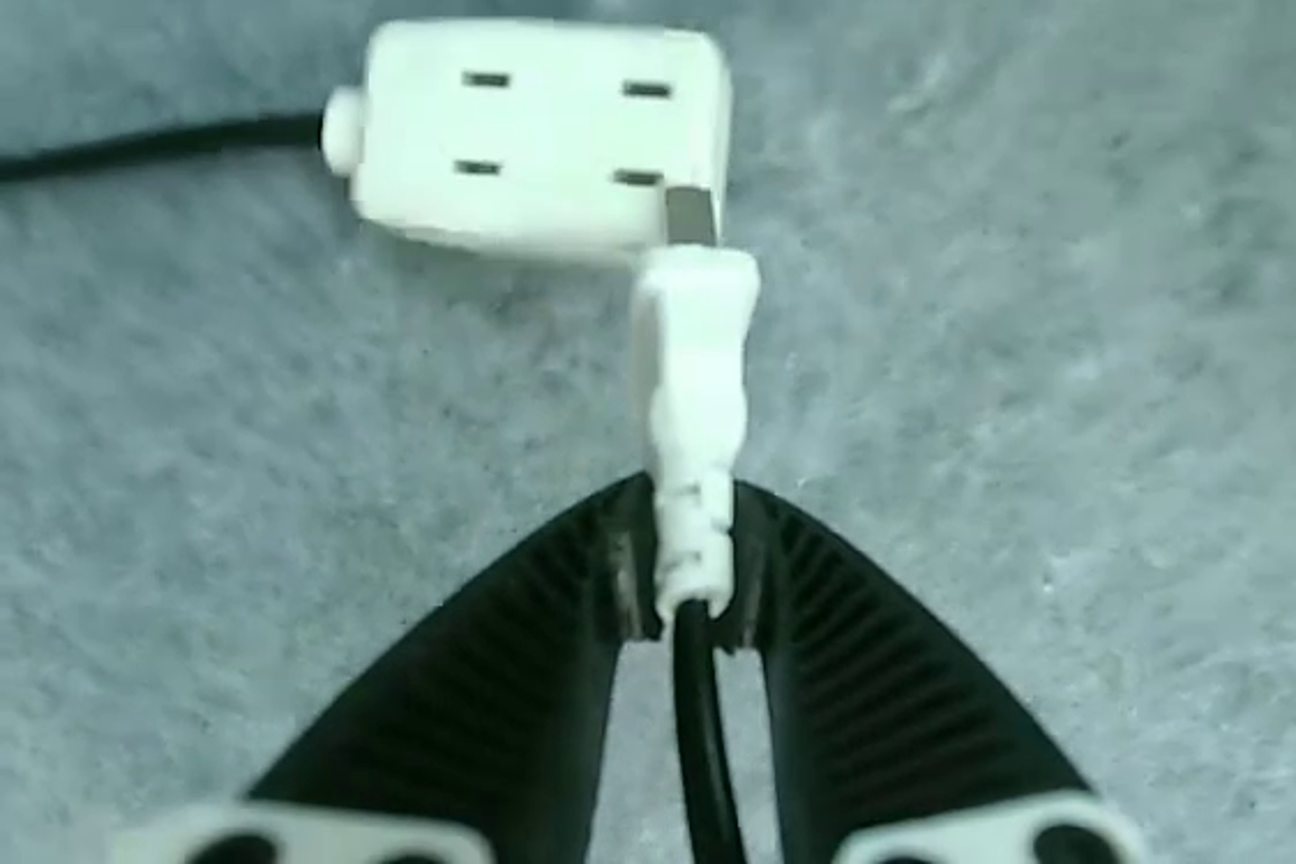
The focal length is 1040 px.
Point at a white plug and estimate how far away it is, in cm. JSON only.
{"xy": [494, 137], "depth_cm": 14.3}
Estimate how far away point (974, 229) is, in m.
0.17
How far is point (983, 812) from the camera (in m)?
0.08
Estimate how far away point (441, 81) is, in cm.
14.3
